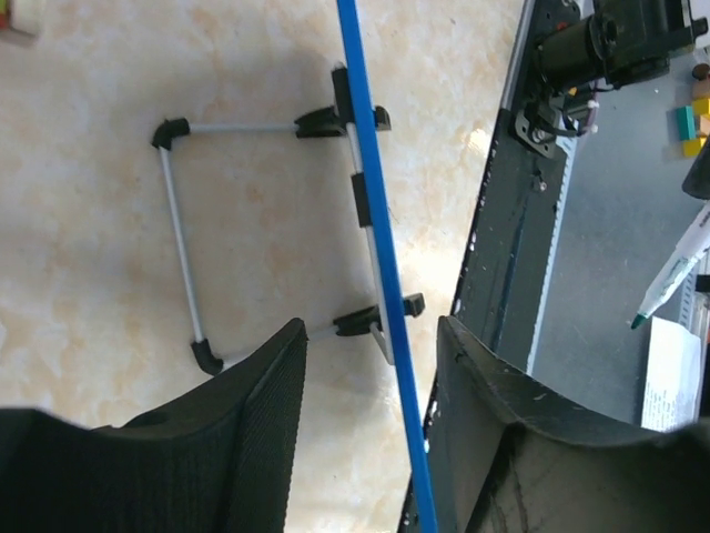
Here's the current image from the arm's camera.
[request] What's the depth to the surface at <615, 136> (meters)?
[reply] 0.606 m
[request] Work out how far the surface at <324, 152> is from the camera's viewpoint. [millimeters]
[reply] 358 mm
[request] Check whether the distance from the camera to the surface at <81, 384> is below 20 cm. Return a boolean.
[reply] false
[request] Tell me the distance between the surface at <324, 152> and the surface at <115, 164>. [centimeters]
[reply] 14.2 cm
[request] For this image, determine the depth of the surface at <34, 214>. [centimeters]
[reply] 25.6 cm
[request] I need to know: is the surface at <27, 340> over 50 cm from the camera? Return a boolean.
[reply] false
